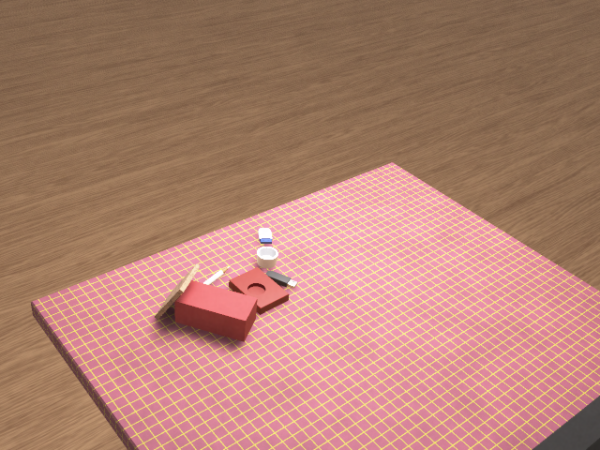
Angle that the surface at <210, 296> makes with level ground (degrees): 0 degrees
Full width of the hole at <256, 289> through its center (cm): 2.7 centimeters
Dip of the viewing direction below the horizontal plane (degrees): 36 degrees
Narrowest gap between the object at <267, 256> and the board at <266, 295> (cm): 1.6 centimeters
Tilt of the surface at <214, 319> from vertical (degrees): 0 degrees
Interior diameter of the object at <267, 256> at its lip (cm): 2.7 centimeters
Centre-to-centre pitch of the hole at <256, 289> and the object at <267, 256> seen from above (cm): 8.2 centimeters
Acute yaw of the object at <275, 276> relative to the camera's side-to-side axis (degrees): 25 degrees
